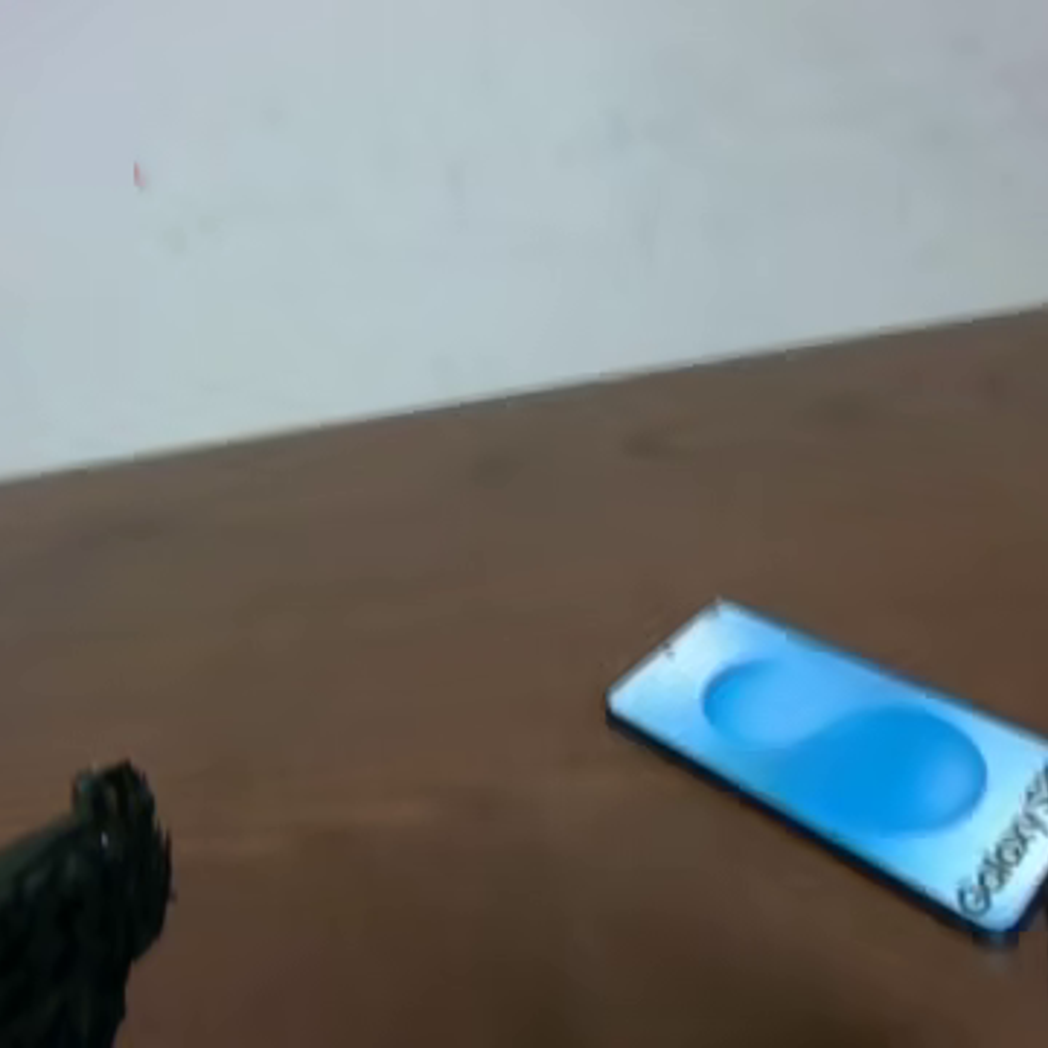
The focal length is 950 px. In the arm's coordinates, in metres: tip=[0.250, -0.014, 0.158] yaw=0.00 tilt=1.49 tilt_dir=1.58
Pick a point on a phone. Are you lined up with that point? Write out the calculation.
Phone: at (851, 761)
Where the gripper would land if lowered vertically: below the image
Error right in the image ≈ 0.060 m
Error up in the image ≈ 0.160 m
Image right, in the arm's axes = (cos(yaw), sin(yaw)) = (cos(0.00), sin(0.00)) = (1.000, 0.000)
Image up, in the arm's axes = (-sin(yaw), cos(yaw)) = (0.000, 1.000)
Move = error right * image right + error up * image up = 0.060 * (1.000, 0.000) + 0.160 * (0.000, 1.000) = (0.060, 0.160) m
Goal = tip + move = (0.250, -0.014) + (0.060, 0.160) = (0.310, 0.146) m
Distance to move = sqrt(0.060^2 + 0.160^2) = 0.171 m
Lined up (within 0.02 m)? 0.171 >= 0.02, so no
